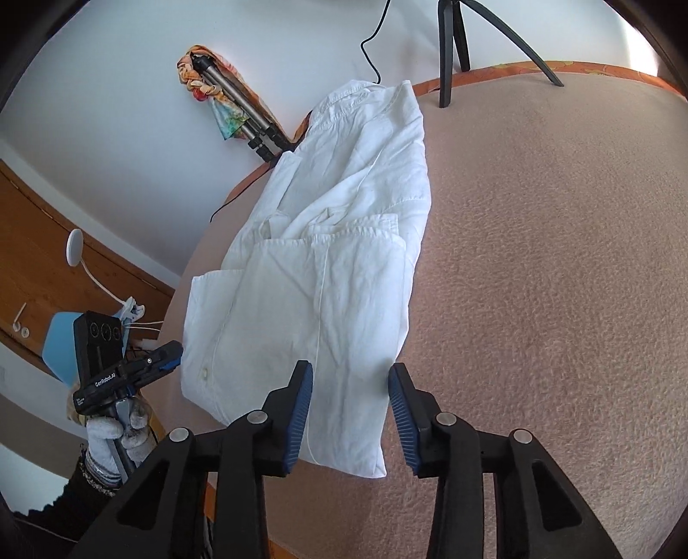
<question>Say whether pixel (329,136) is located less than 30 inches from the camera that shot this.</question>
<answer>Yes</answer>
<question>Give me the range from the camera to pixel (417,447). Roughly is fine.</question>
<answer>3 inches</answer>
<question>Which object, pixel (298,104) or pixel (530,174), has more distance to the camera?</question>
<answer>Pixel (298,104)</answer>
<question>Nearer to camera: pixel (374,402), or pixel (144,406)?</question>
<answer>Pixel (374,402)</answer>
